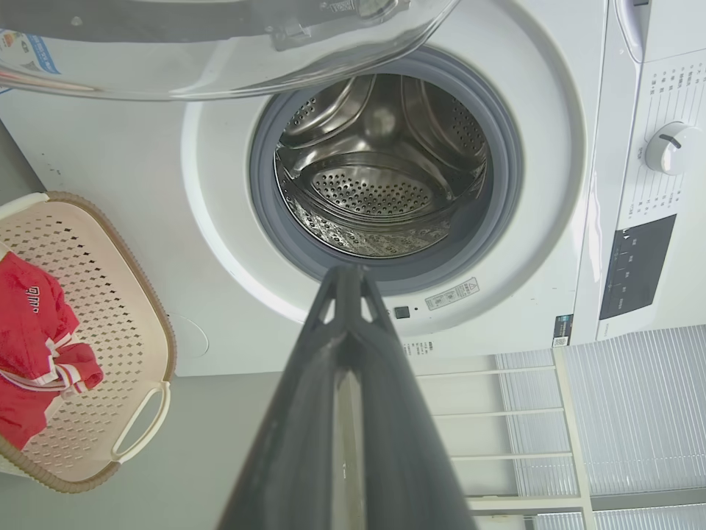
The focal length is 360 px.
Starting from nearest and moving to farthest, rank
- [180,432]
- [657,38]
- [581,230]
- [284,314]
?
1. [657,38]
2. [581,230]
3. [284,314]
4. [180,432]

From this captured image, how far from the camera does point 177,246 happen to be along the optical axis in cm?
53.2

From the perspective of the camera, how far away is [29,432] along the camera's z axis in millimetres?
417

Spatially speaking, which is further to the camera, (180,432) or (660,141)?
(180,432)

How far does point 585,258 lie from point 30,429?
0.728 m

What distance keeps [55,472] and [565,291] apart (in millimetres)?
672

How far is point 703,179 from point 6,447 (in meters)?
0.819

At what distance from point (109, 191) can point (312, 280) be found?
0.310 metres

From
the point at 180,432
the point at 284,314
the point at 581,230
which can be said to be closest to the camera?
the point at 581,230

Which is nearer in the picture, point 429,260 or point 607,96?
point 607,96

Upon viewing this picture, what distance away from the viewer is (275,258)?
55.1 cm

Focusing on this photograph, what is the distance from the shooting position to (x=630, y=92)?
1.227 ft

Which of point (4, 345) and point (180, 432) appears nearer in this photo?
point (4, 345)

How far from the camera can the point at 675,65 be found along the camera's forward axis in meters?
0.358

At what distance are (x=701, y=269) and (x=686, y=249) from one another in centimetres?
5.6

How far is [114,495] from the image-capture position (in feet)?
1.894

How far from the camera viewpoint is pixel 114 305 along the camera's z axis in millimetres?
528

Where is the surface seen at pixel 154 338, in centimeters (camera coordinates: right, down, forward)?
(-30.0, 11.1, 54.5)

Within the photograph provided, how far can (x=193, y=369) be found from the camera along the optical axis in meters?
0.702

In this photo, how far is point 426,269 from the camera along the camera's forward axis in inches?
21.50

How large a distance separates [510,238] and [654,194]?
0.179 meters

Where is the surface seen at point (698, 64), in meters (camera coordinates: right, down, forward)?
(0.369, -0.214, 0.358)

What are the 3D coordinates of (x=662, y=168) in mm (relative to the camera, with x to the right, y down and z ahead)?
(358, -112, 402)
